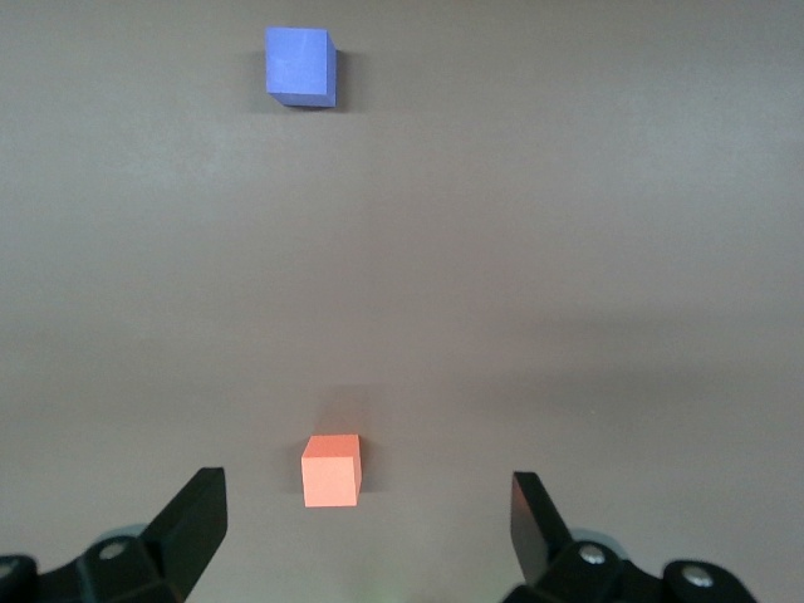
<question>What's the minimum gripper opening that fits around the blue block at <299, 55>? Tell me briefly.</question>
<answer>Somewhere near 6.8 cm.</answer>
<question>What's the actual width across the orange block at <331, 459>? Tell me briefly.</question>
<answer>Close to 6.9 cm.</answer>
